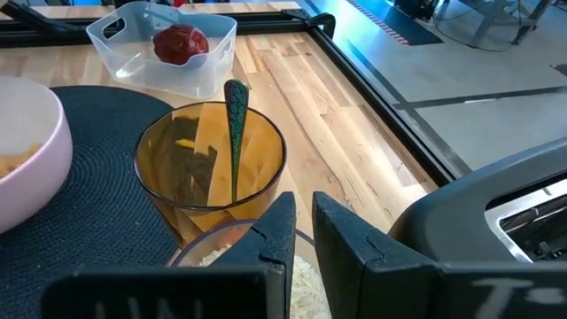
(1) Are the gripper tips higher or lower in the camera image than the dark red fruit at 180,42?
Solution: The gripper tips are lower in the camera image.
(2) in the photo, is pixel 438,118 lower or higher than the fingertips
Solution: In the photo, pixel 438,118 appears higher than the fingertips.
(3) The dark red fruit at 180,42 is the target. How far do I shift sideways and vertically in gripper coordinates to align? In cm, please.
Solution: You'd move 17.1 centimeters left and 6.7 centimeters up.
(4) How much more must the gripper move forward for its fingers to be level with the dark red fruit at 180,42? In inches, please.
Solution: I'd say 15.6 inches.
